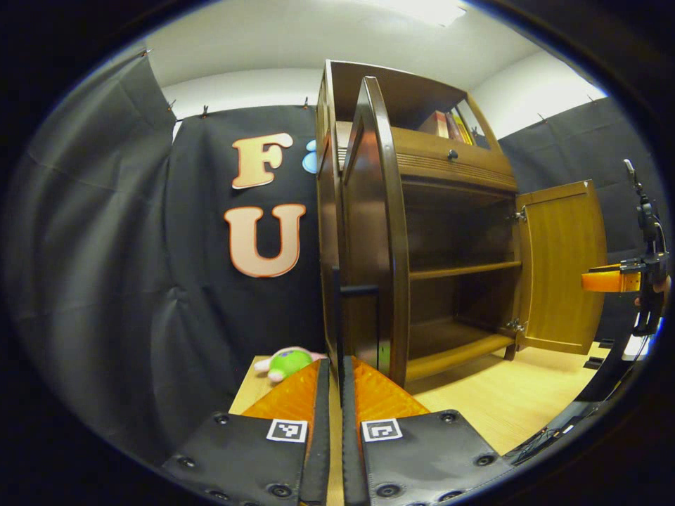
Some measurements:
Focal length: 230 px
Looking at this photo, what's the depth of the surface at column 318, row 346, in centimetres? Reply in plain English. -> Seen from the camera, the surface at column 318, row 346 lies at a depth of 87.2 centimetres.
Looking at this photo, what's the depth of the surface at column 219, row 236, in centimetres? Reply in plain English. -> Seen from the camera, the surface at column 219, row 236 lies at a depth of 79.1 centimetres.
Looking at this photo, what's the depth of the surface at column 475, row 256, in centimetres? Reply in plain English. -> Seen from the camera, the surface at column 475, row 256 lies at a depth of 72.0 centimetres.
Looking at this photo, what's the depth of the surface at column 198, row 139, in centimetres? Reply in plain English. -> Seen from the camera, the surface at column 198, row 139 lies at a depth of 78.0 centimetres.
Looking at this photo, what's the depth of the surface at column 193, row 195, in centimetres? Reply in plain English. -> Seen from the camera, the surface at column 193, row 195 lies at a depth of 75.8 centimetres.
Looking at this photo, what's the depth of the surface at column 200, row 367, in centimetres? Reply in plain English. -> Seen from the camera, the surface at column 200, row 367 lies at a depth of 66.0 centimetres.
